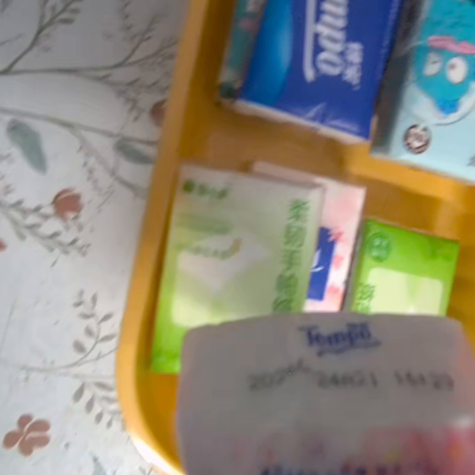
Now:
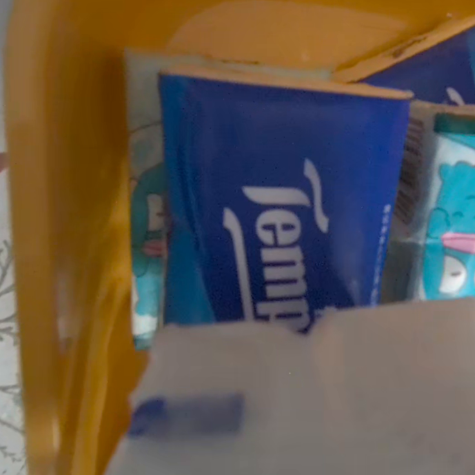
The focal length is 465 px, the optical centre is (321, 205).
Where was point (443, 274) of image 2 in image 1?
[426, 63]
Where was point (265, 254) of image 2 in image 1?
out of view
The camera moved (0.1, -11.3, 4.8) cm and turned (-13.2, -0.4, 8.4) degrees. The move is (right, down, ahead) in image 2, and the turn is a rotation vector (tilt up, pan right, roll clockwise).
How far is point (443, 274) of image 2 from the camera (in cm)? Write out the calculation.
Match in image 1: (426, 63)
Lens distortion: small, but non-square pixels can throw off triangulation
Depth ≈ 11.2 cm
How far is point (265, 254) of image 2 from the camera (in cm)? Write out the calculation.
Match in image 1: out of view, so can't triangulate
Depth ≈ 8.9 cm
